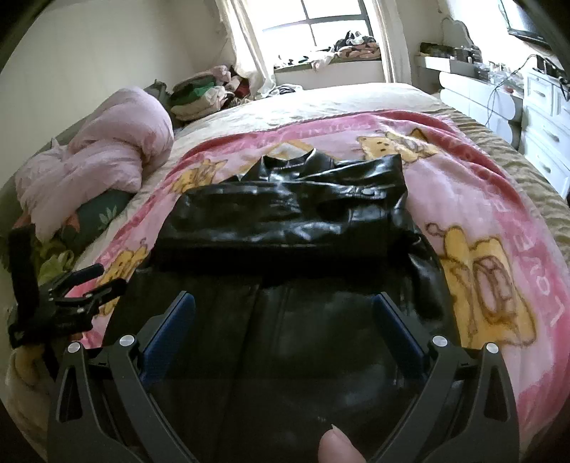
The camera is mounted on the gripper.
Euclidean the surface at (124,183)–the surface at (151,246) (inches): 20
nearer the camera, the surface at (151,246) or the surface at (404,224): surface at (404,224)
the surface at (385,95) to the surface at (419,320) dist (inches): 46
